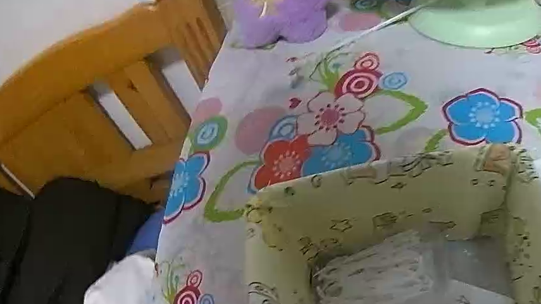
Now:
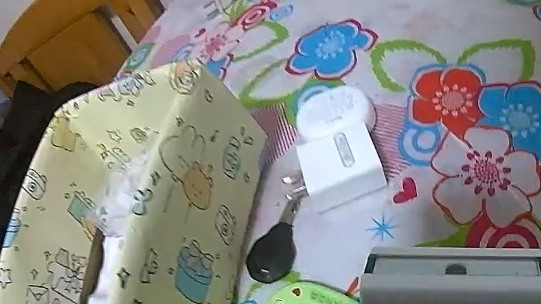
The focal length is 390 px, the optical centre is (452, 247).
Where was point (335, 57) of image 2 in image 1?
[496, 126]
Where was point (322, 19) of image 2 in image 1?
[453, 88]
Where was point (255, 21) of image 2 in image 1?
[367, 90]
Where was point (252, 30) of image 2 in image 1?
[370, 100]
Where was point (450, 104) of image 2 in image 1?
out of view
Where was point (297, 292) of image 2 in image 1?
out of view
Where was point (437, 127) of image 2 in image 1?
out of view
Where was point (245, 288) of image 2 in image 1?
out of view
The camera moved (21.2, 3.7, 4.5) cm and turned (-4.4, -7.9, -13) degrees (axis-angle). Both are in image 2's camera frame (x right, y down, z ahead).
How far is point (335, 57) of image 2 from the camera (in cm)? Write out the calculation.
Same point in image 1: (496, 126)
Lens distortion: too large to triangulate
Depth: about 28.4 cm
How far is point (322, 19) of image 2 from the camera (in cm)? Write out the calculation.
Same point in image 1: (453, 88)
Lens distortion: too large to triangulate
Depth: about 30.8 cm
